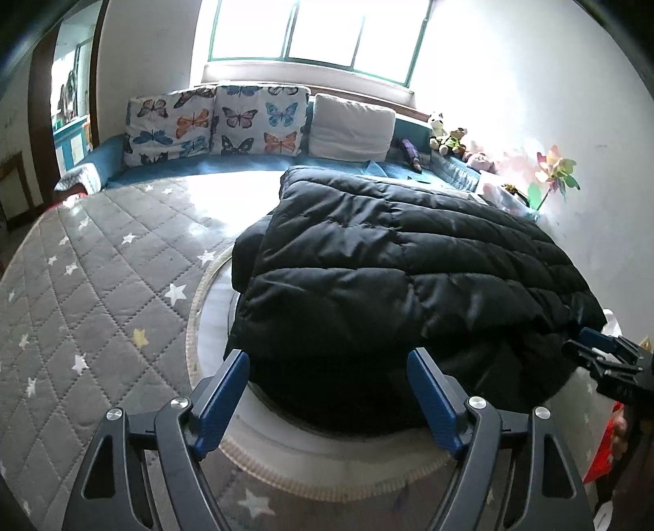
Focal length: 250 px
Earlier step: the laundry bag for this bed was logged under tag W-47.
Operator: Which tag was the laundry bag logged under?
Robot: W-47
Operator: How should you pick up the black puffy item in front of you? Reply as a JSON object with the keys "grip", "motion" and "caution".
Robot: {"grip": "pinch a thick fold of the fabric between both jaws", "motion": "lift slowly and let the rest hang freely", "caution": "avoid snagging or tearing the thin outer fabric"}
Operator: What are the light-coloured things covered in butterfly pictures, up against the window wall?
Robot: Pillows or cushions
Operator: What is the range offset of the point at (209, 197) behind the point at (360, 282)? Use inches. Number only.
Robot: 8.2
Operator: Camera distance of the point at (223, 466)? Use inches. Number only.
Robot: 4.9
Operator: Depth-wise, which is further back, the white pillow near (352, 129) or the spot near (327, 462)?
Robot: white pillow
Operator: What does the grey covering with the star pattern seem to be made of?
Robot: Quilted fabric
